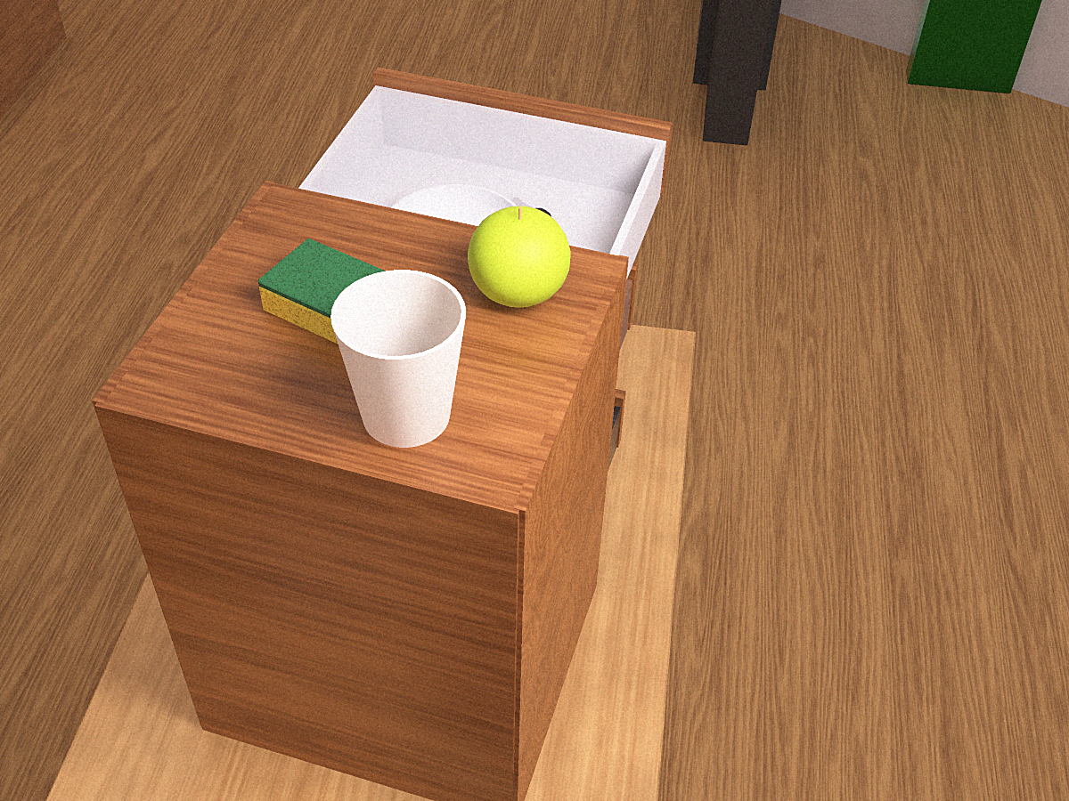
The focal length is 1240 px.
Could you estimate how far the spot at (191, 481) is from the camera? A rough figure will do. about 0.92 meters
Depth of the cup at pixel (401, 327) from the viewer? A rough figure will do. about 0.88 meters
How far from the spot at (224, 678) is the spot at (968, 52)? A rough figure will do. about 2.98 meters
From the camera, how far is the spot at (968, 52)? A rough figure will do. about 3.41 meters
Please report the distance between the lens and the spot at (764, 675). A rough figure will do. about 2.15 meters
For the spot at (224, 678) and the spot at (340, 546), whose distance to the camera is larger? the spot at (224, 678)
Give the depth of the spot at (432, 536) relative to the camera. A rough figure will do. about 0.88 meters
